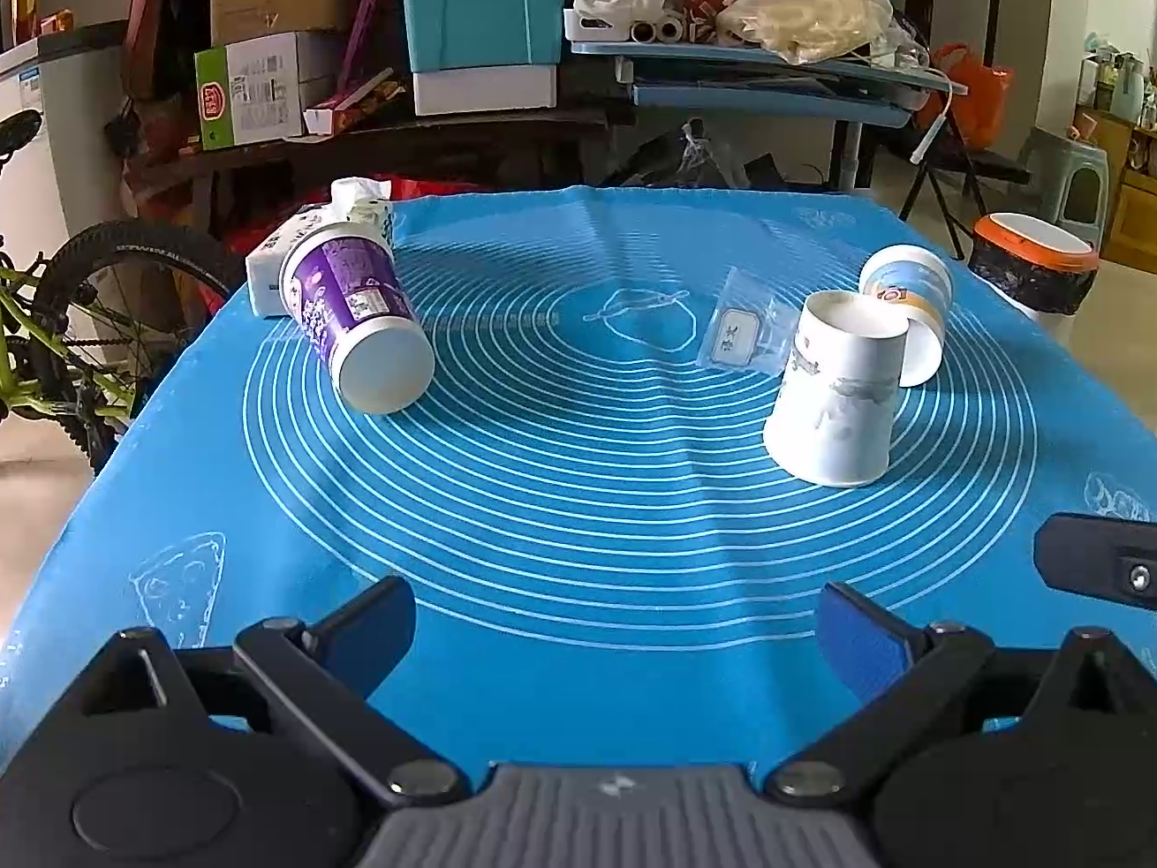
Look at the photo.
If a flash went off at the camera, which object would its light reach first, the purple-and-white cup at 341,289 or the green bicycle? the purple-and-white cup
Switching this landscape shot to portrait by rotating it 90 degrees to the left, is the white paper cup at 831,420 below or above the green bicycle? above
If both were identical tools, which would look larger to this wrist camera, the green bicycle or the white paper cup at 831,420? the white paper cup
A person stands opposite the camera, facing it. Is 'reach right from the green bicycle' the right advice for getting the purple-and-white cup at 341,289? no
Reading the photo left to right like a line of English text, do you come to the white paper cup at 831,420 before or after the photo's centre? after
